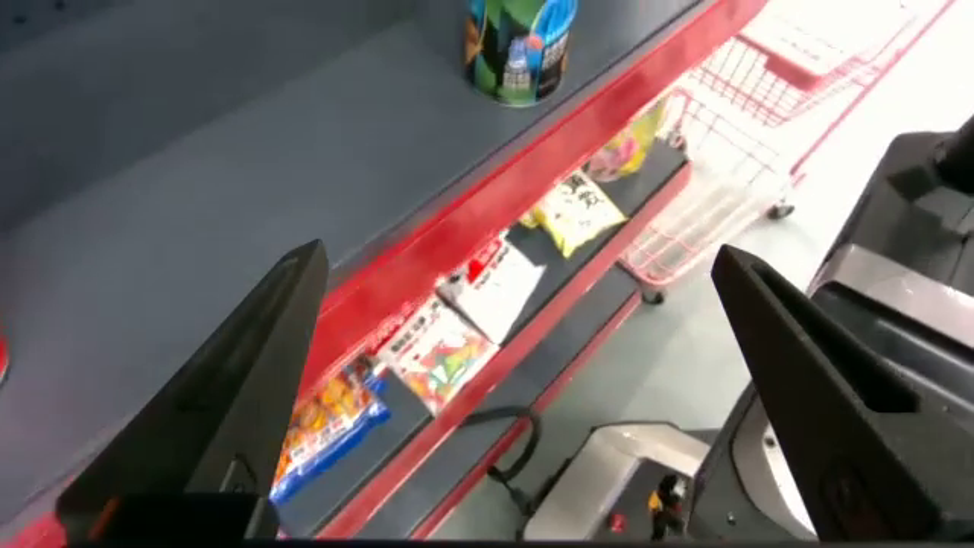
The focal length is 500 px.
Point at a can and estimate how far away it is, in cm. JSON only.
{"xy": [515, 38], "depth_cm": 29.6}
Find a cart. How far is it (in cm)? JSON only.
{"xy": [758, 105], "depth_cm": 79.8}
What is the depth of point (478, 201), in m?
0.293
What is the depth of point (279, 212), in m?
0.272
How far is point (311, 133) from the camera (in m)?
0.304
